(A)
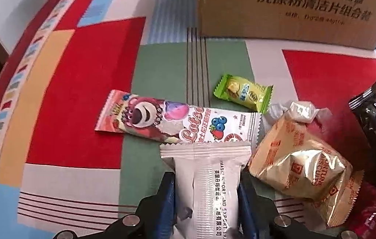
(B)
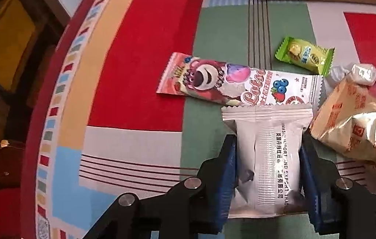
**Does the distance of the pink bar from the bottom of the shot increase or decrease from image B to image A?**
decrease

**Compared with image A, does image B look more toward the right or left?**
left

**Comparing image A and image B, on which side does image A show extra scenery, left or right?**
right

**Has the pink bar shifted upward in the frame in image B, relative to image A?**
yes

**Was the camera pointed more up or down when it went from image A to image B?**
down

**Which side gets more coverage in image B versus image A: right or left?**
left

